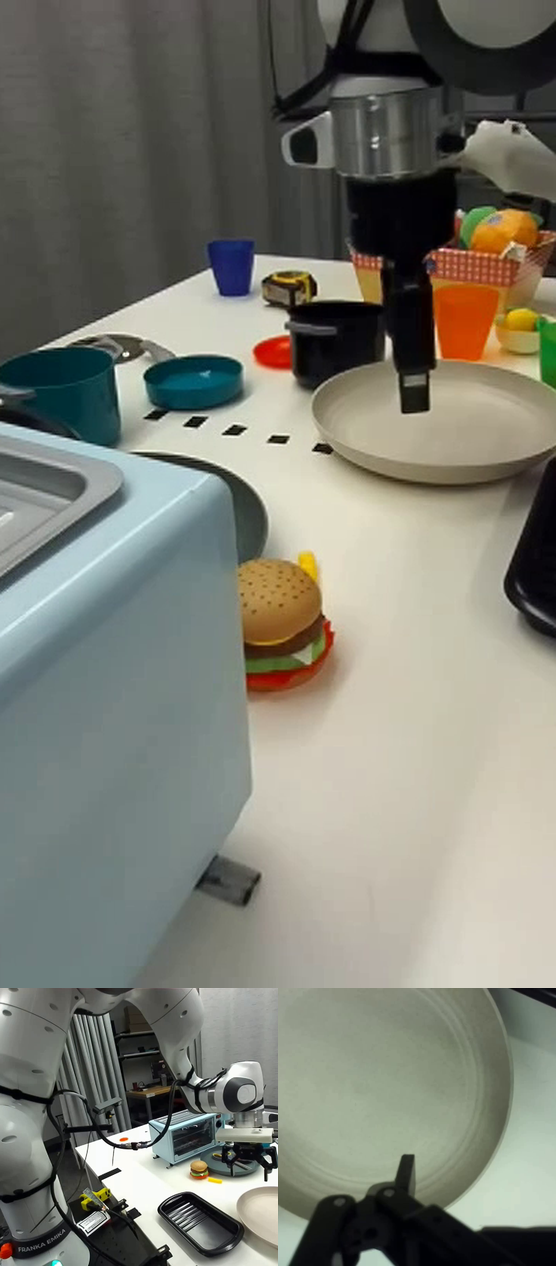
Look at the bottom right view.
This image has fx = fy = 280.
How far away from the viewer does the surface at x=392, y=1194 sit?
about 115 millimeters
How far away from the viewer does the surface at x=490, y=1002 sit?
about 196 millimeters
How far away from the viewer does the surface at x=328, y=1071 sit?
about 251 millimeters
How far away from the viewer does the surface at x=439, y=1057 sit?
about 237 millimeters
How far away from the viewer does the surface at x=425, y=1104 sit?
about 249 millimeters
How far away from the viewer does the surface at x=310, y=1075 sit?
about 253 millimeters
